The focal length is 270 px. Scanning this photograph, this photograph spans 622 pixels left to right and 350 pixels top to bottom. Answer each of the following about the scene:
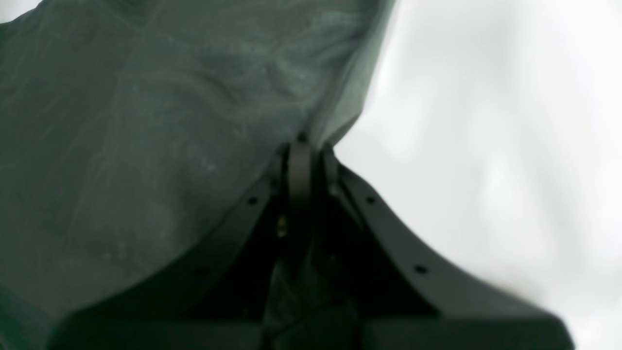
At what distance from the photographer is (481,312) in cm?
4.8

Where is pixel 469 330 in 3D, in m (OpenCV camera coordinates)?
(0.022, 0.022, 0.037)

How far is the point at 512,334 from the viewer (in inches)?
1.49

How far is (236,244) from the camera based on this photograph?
6.7 cm

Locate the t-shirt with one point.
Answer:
(146, 121)

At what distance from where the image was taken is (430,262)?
60 mm

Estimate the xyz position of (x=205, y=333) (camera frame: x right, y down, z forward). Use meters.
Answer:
(-0.015, 0.023, 0.038)

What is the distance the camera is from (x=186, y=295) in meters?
0.052

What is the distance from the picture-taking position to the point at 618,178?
5.24 inches

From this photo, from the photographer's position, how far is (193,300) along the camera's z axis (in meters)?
0.051

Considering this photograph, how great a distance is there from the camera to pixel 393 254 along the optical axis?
0.206 ft
